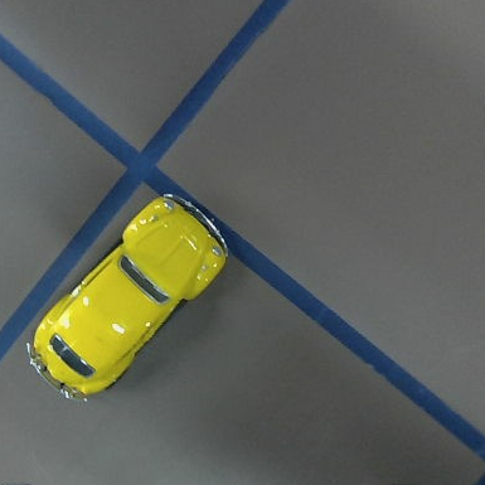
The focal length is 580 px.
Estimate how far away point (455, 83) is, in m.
0.286
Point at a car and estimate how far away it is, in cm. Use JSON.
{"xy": [170, 256], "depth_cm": 26.9}
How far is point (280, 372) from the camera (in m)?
0.303
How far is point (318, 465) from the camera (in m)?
0.306
